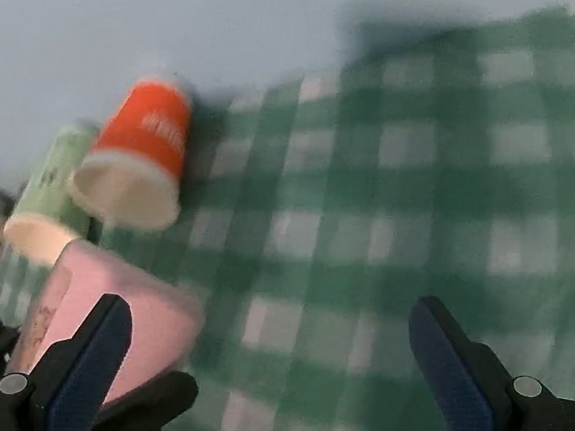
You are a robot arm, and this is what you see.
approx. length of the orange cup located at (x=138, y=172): 0.119 m
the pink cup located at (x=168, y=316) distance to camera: 0.159 m
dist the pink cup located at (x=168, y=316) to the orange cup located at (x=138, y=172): 0.136 m
